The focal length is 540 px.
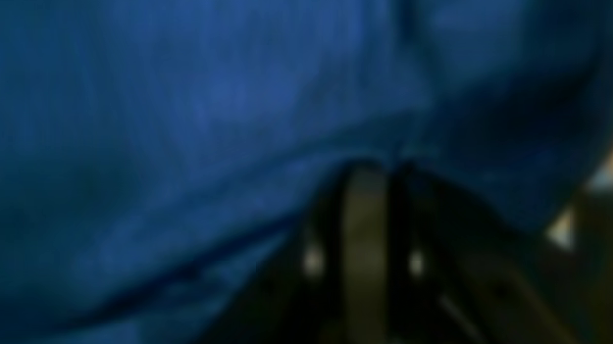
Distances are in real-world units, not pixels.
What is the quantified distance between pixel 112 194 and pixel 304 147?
0.198 ft

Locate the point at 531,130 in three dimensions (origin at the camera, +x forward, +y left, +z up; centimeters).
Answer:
(13.8, -6.0, 1.1)

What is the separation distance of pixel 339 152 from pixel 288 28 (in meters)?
0.037

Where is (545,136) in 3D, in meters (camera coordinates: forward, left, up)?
(0.137, -0.063, 0.009)

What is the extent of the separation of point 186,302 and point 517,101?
4.36 inches

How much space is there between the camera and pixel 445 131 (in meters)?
0.145

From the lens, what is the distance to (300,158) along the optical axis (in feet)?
0.506

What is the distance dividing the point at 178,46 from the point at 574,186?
117 mm

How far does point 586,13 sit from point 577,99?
0.072 ft

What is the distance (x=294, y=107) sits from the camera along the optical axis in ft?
0.511

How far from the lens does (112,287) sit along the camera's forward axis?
0.170 meters

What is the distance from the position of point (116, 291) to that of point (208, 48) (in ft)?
0.254

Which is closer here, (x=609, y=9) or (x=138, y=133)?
(x=609, y=9)

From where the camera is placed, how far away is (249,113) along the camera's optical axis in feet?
0.523

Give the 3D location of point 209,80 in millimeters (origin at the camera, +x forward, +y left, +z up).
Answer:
(162, 26, 25)

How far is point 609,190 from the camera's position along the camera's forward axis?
5.60 inches

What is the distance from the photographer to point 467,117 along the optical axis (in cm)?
14.4

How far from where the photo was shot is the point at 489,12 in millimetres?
142

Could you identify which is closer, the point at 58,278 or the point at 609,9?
the point at 609,9

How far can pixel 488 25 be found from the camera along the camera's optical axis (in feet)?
0.468
